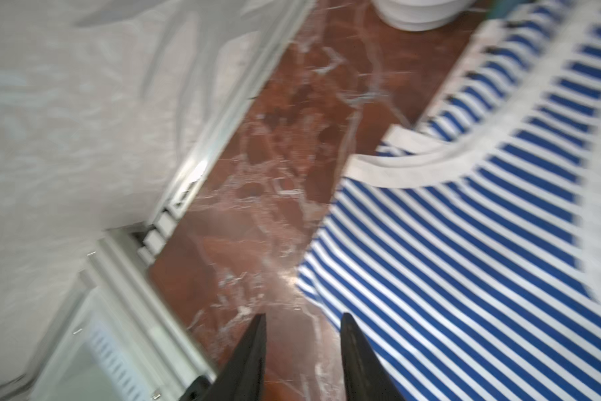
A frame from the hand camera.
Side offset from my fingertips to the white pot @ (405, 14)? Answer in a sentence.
I need to move sideways to line up with the white pot @ (405, 14), and the move is 8.4cm right.
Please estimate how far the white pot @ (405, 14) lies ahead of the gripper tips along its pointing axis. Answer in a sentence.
The approach-axis offset between the TCP and the white pot @ (405, 14) is 16.5cm.
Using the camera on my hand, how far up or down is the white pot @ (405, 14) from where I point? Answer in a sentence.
On the wrist cam picture, the white pot @ (405, 14) is away from where the fingers aim, vertically, by 13.1cm up.
